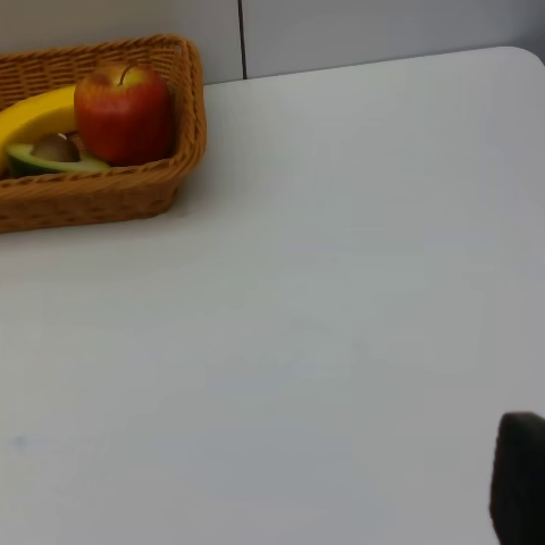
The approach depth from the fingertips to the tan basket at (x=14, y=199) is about 371 mm.
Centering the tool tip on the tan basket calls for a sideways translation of 138 mm to the left.
